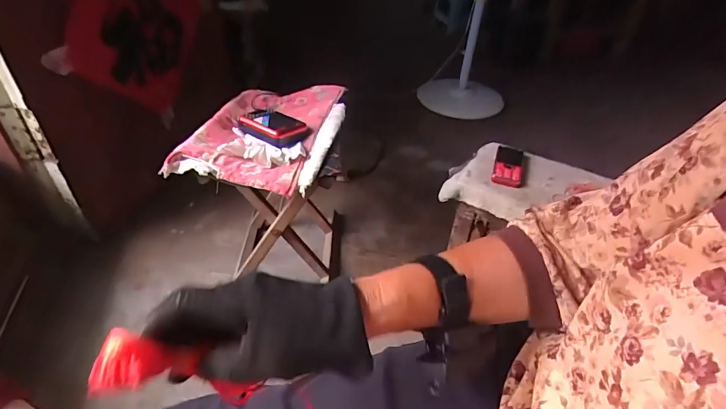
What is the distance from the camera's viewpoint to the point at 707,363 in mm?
198

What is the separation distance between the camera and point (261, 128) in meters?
0.757

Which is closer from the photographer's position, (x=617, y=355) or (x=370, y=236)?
(x=617, y=355)

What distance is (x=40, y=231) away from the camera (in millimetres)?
950

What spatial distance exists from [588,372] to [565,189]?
1.842 feet

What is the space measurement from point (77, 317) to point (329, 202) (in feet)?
2.273

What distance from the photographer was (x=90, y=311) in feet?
3.411

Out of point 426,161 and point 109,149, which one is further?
point 426,161

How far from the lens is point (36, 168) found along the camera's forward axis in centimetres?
88.8

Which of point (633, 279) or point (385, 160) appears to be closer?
point (633, 279)

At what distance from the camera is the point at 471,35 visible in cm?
161.4

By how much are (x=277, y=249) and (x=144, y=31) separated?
1.992ft

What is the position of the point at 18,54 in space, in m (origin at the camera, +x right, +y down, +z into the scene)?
(-0.639, -0.277, 0.761)

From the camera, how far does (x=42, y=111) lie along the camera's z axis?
815mm

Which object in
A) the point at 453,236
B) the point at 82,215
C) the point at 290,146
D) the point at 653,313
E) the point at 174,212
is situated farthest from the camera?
the point at 174,212

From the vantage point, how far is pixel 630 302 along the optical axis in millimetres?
253

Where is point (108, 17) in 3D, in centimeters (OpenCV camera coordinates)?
(-55.9, -41.1, 90.2)

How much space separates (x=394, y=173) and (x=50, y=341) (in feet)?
3.320

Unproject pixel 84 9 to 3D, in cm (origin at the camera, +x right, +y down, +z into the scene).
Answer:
(-59.3, -41.4, 87.2)

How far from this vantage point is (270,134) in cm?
74.7

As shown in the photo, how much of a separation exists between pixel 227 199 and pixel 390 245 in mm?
456

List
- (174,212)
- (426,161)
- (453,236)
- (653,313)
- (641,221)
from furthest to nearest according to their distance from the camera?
(426,161) > (174,212) > (453,236) > (641,221) > (653,313)

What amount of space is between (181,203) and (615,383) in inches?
41.93
